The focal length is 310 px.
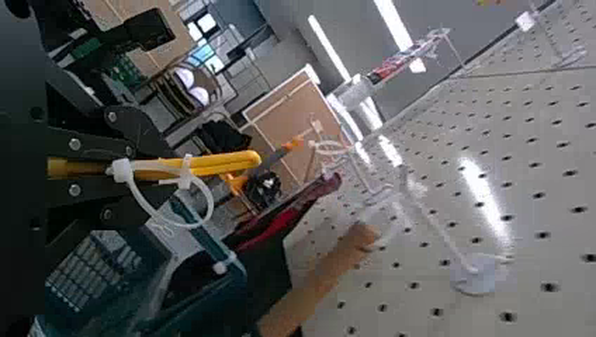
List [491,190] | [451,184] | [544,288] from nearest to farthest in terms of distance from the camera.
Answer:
[544,288] → [491,190] → [451,184]

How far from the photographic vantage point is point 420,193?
318mm

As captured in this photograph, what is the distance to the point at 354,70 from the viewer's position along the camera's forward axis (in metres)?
4.50

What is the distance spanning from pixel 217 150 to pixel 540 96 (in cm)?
287.2

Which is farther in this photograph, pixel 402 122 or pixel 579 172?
pixel 402 122

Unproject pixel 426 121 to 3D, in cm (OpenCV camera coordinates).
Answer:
(18.9, -7.0, 46.4)

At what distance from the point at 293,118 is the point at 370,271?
324.0cm

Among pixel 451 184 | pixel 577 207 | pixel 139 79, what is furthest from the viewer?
pixel 139 79

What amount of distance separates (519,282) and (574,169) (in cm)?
11.2

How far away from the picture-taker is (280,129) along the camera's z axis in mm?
3444

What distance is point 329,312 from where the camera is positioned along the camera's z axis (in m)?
0.26

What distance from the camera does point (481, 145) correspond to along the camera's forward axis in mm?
327

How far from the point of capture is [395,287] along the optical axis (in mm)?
238

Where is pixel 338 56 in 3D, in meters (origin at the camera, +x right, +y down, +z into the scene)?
(0.539, -1.690, 4.664)

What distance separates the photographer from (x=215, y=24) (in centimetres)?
627.8

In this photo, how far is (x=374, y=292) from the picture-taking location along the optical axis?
0.808 ft

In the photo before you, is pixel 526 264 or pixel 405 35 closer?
pixel 526 264

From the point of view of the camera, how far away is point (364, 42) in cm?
368.4

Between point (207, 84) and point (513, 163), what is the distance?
3.16 m

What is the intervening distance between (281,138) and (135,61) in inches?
63.97

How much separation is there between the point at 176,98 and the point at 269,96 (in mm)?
979

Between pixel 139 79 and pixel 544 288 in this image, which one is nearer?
pixel 544 288

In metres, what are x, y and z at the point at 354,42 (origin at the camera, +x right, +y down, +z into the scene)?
(0.666, -1.592, 3.891)
